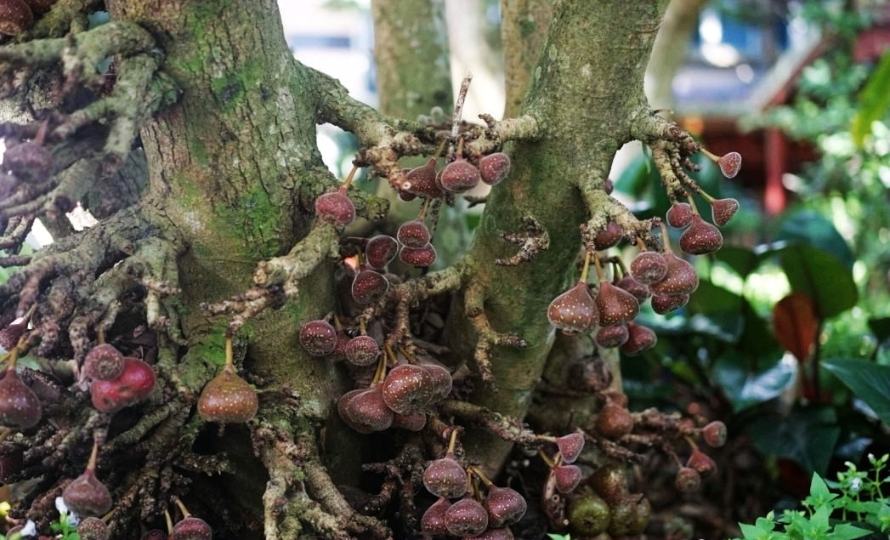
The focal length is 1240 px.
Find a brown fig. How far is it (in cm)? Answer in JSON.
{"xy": [87, 494], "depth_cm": 98.1}
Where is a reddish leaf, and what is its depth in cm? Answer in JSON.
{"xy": [796, 324], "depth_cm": 184.7}
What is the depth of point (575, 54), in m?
1.099
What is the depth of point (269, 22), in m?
1.104
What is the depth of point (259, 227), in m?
1.126
